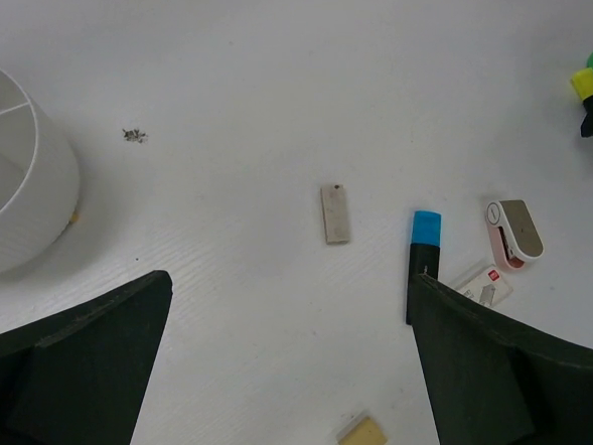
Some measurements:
camera-to-point at (470, 214) distance: 380 mm.
closer one (the point at (45, 353), the point at (291, 55)): The point at (45, 353).
estimated depth of the point at (221, 75): 398 mm.
